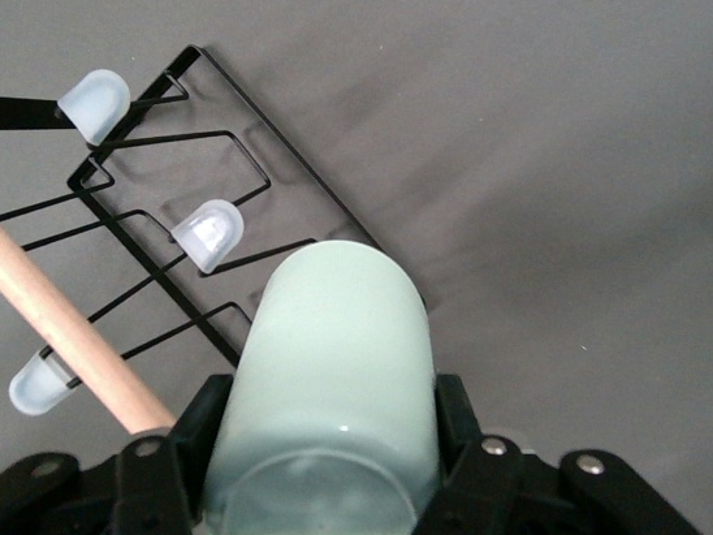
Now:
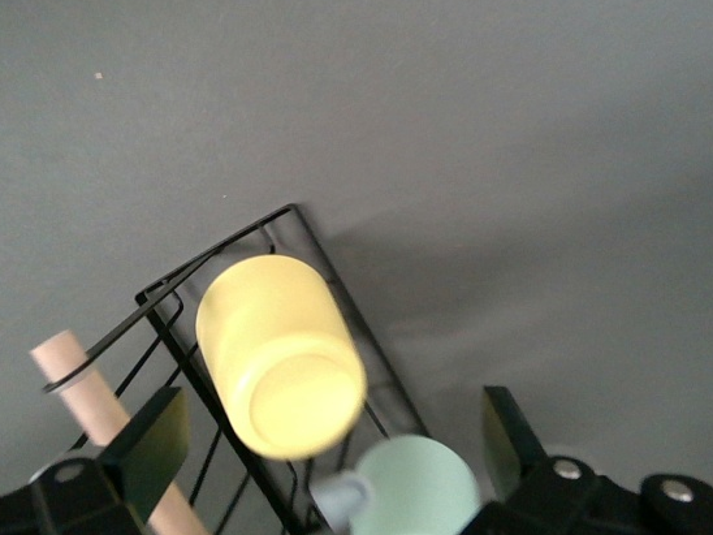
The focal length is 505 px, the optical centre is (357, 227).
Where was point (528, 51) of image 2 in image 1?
out of view
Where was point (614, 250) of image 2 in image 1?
[560, 12]
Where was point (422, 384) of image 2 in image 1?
[382, 220]
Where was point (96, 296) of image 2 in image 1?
[36, 196]
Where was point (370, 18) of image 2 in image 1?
out of view
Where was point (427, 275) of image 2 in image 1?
[357, 92]
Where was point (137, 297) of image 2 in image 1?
[72, 187]
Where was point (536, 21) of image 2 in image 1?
out of view
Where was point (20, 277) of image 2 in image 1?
out of view
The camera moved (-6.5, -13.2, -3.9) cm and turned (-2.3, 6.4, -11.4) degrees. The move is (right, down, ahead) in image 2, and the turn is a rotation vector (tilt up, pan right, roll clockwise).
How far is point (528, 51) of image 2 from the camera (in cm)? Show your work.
Match in image 1: out of view, so can't triangulate
Depth ≈ 31.9 cm
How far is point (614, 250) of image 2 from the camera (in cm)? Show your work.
Match in image 1: (560, 12)
Lens distortion: small
Without the rotation = (560, 12) rotated by (2.3, -6.4, 11.4) degrees = (539, 35)
Disparity in y = 35 - 250 = -215 px
Pixels from centre = 35 - 227 = -192 px
Depth = (focal length × move down - pixels from centre × move ahead) / disparity = (505 × (-13.2) - (-192) × (-3.9)) / (-215) = (-6666 - 748.8) / (-215) = -7414.8 / (-215) = 34.5 cm
